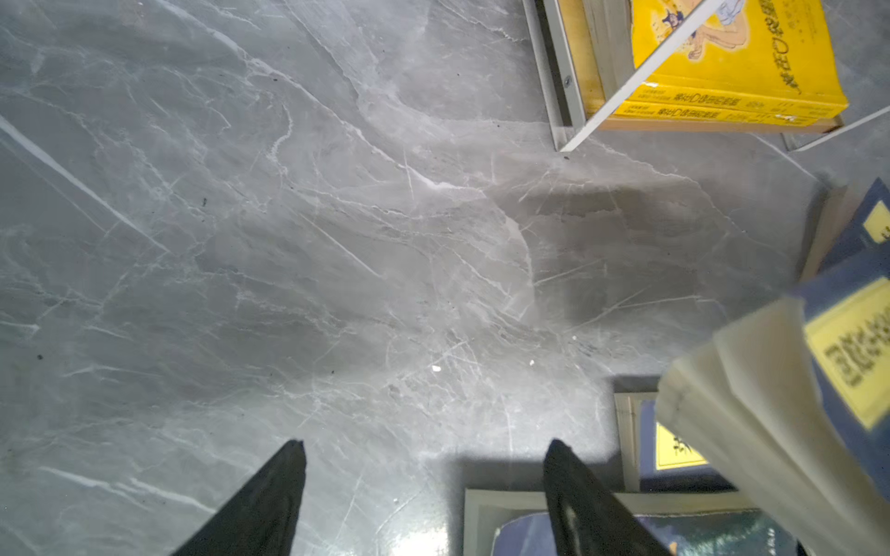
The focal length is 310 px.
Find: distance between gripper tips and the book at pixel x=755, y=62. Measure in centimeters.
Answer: About 35.2 centimeters.
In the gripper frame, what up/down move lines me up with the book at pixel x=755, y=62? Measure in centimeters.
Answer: Up by 12.0 centimeters.
